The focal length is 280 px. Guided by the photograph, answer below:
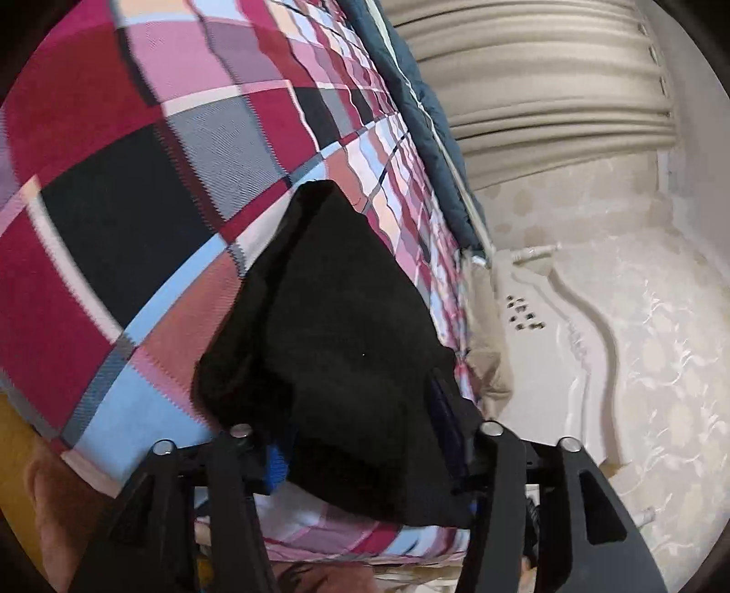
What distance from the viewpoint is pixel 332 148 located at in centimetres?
21.2

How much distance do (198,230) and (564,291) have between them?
56.62 inches

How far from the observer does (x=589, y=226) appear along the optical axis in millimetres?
1287

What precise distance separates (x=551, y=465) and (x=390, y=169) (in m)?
0.420

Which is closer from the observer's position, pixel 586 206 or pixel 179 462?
pixel 179 462

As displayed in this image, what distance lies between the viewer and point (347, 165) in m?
0.237

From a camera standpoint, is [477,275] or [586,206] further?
[586,206]

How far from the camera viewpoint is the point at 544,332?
1023 millimetres

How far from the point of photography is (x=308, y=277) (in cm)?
13.3

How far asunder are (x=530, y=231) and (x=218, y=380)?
180.9 cm

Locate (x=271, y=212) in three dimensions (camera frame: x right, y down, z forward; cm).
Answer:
(-4.9, -4.8, 13.4)

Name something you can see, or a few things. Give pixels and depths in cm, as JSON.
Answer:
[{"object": "plaid bedspread", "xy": [136, 192], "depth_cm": 6.8}, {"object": "dark blue blanket", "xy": [410, 109], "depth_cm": 65.6}, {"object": "white carved headboard", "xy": [583, 346], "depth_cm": 87.9}]

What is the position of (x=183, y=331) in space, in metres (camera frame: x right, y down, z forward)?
(-0.066, 0.009, 0.086)

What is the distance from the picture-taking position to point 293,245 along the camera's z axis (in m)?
0.134

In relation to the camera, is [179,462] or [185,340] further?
[185,340]

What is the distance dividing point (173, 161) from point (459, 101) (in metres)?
1.629

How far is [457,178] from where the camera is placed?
0.852m

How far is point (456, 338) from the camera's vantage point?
2.057ft
